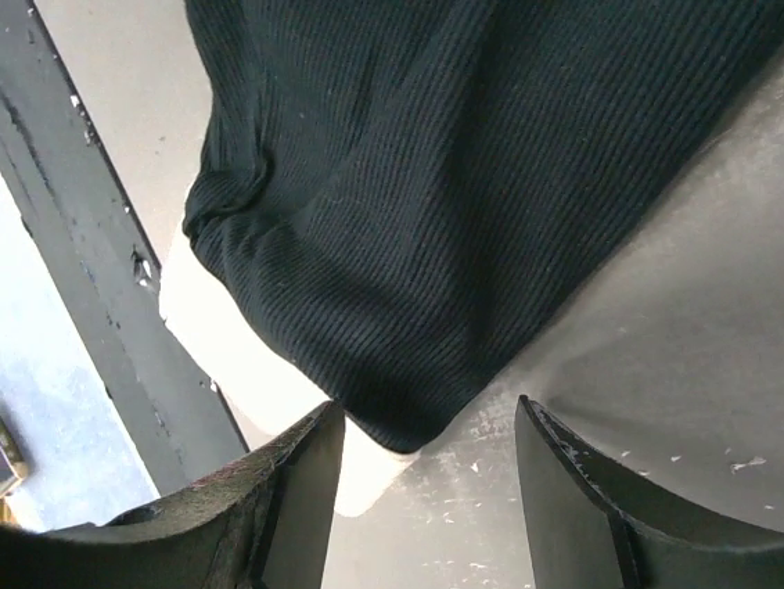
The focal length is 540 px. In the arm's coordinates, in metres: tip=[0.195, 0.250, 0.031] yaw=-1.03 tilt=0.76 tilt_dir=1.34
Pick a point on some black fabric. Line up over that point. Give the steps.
Black fabric: at (425, 166)
Going straight down, the gripper lands at: (441, 402)
Gap right in the picture ~ 0.001 m
Gap up in the picture ~ 0.064 m
Picture right, in the arm's axes = (cos(yaw), sin(yaw)) = (cos(-1.03), sin(-1.03)) = (0.515, -0.857)
Picture up, in the arm's axes = (-sin(yaw), cos(yaw)) = (0.857, 0.515)
Move = gap right * picture right + gap up * picture up = 0.001 * (0.515, -0.857) + 0.064 * (0.857, 0.515) = (0.055, 0.032) m
New position = tip + move = (0.195, 0.250) + (0.055, 0.032) = (0.250, 0.282) m
Distance to move = sqrt(0.055**2 + 0.032**2) = 0.064 m
Lined up before the move (within 0.02 m)? 0.064 >= 0.02, so no
